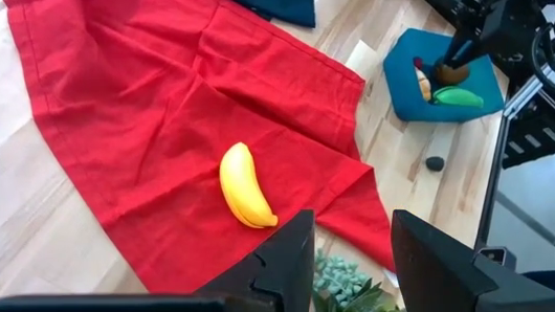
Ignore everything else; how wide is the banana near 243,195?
Approximately 3.7 centimeters
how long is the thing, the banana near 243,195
Approximately 8.8 centimeters
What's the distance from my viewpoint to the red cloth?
Approximately 36.6 centimeters
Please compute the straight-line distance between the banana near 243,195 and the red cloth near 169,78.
Approximately 15.3 centimeters
